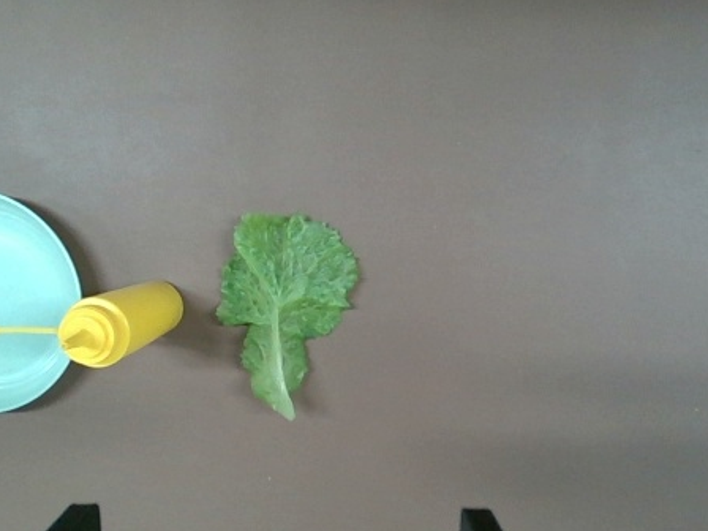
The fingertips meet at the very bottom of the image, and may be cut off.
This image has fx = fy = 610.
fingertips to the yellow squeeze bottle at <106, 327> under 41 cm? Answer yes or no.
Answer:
Yes.
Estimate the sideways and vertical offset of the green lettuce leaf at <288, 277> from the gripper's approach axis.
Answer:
Left by 1.8 cm, up by 3.7 cm.
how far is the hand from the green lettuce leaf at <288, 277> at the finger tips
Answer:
About 36.6 cm.
